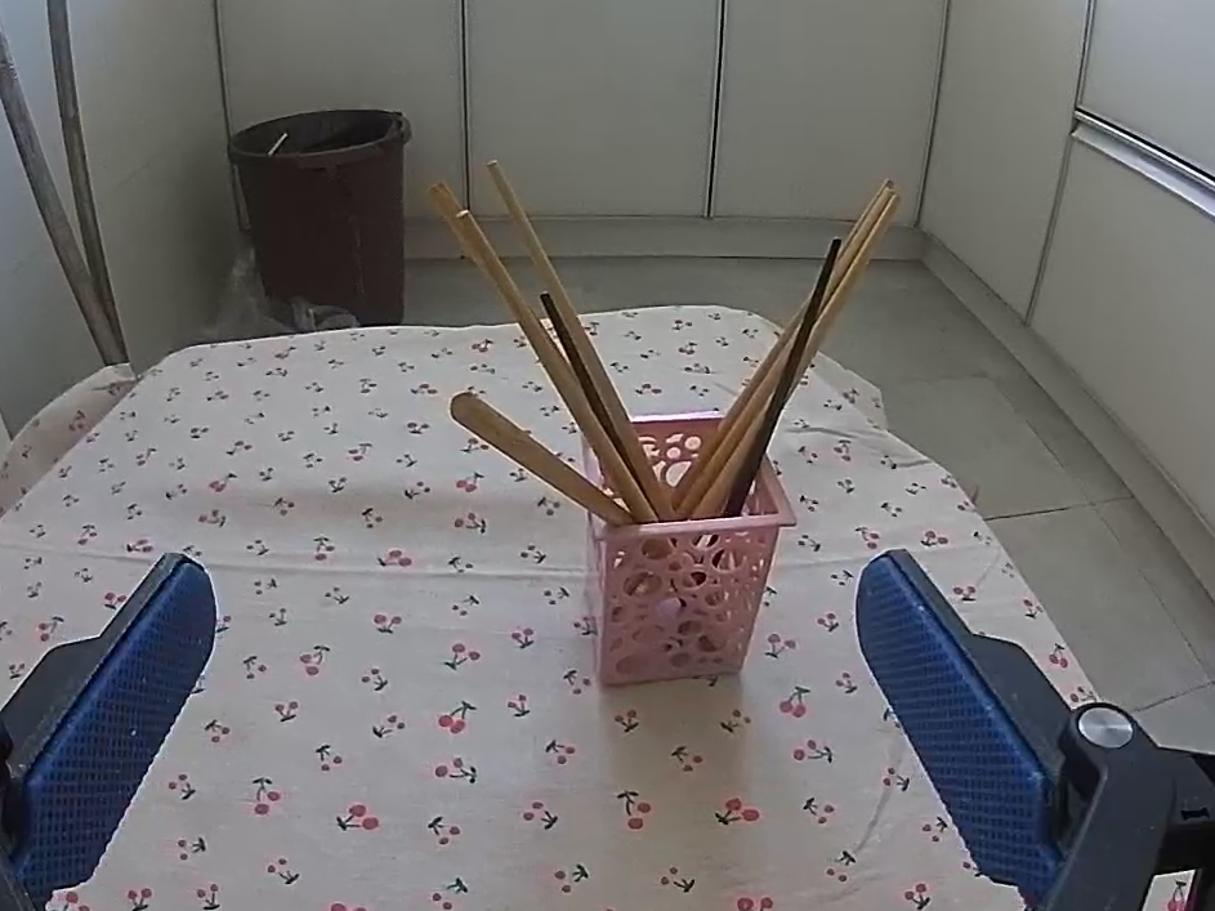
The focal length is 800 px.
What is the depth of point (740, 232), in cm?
135.8
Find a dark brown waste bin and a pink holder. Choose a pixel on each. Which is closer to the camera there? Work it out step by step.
Dark brown waste bin: pixel (321, 178), depth ≈ 98.3 cm
Pink holder: pixel (679, 585), depth ≈ 30.6 cm
Depths: 30.6 < 98.3
Closer to the camera: pink holder
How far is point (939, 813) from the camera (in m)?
0.263
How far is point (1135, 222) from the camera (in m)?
0.748
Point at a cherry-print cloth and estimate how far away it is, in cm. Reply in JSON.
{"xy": [407, 858], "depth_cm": 26.1}
